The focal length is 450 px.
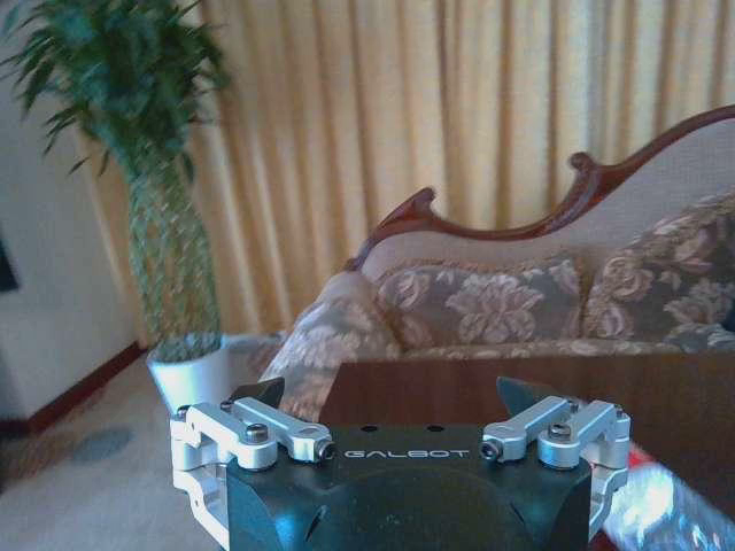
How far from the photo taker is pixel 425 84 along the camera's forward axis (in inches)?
81.28

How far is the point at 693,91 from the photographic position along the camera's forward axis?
197.8cm

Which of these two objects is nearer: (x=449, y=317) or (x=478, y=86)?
(x=449, y=317)

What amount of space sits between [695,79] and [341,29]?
5.175 ft

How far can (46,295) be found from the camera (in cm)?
212.8

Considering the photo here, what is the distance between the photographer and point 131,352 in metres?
2.623

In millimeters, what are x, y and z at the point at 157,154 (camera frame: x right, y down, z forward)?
(-780, -468, 1662)

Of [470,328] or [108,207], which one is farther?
[108,207]

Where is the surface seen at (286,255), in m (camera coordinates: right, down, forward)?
(-0.441, -0.137, 2.409)

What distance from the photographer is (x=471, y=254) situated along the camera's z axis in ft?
5.508

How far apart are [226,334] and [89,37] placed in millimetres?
1636

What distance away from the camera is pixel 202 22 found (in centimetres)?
209.2

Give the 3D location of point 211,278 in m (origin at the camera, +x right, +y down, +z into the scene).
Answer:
(-0.658, -0.012, 1.888)

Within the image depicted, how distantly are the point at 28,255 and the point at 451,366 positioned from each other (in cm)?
221.4

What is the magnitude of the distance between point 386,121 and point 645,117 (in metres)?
1.168

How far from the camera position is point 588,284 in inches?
60.10

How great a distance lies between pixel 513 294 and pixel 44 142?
2197 millimetres

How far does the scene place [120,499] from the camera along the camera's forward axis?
157.8 cm

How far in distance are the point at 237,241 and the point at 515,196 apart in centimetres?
144.6

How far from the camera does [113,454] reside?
71.93 inches

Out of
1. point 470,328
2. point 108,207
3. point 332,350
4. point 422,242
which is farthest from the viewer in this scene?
point 108,207

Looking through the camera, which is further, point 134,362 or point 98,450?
point 134,362

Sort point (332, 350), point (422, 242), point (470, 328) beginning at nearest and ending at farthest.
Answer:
point (332, 350)
point (470, 328)
point (422, 242)
